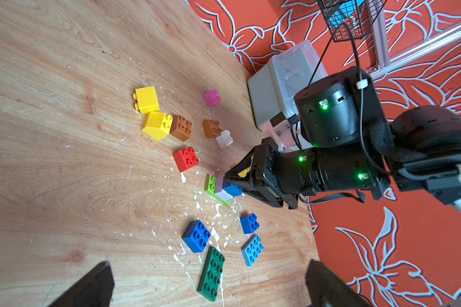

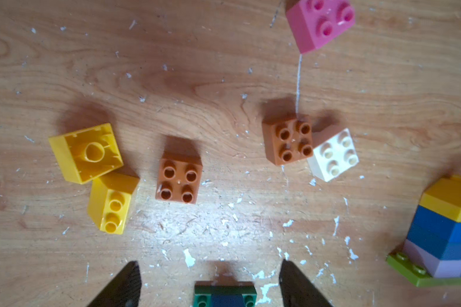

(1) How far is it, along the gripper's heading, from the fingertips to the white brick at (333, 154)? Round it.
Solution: 8 cm
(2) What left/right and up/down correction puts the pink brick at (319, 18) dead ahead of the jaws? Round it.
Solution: 8 cm to the right, then 11 cm up
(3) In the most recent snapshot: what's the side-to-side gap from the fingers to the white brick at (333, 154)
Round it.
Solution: 10 cm to the right
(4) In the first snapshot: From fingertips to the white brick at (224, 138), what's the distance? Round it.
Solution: 36 cm
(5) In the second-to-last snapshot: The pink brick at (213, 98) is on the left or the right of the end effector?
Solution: Right
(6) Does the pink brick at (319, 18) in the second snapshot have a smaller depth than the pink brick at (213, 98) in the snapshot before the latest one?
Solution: Yes
